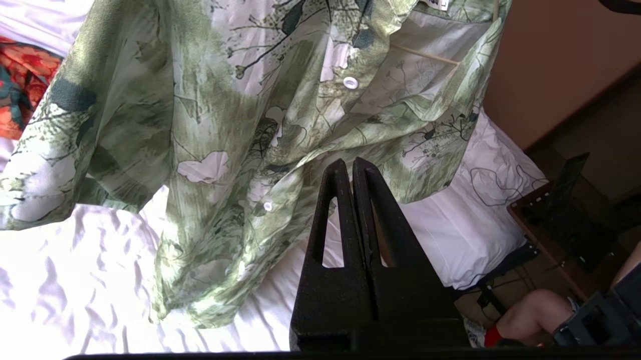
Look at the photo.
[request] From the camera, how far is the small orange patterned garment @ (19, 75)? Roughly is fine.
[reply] 0.71 m
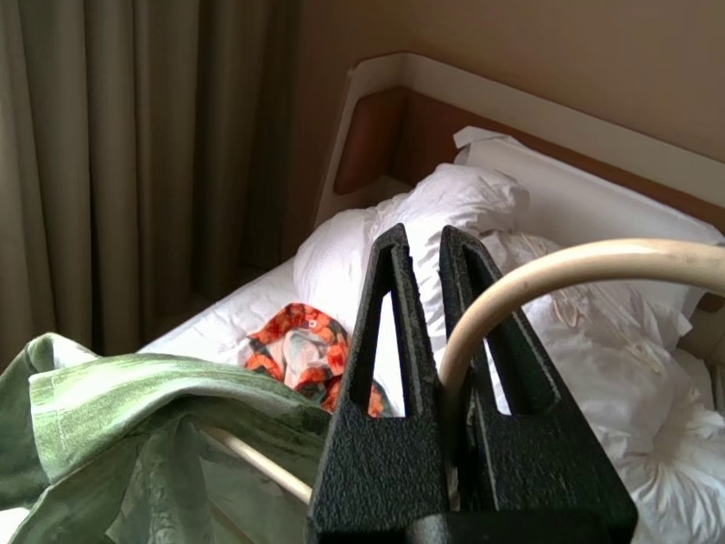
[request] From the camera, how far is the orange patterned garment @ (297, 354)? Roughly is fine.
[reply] 1.17 m
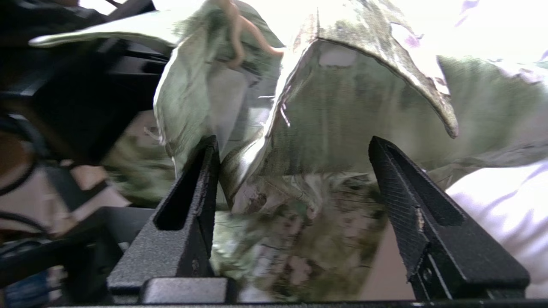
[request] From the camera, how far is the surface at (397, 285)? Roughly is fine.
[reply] 0.39 m
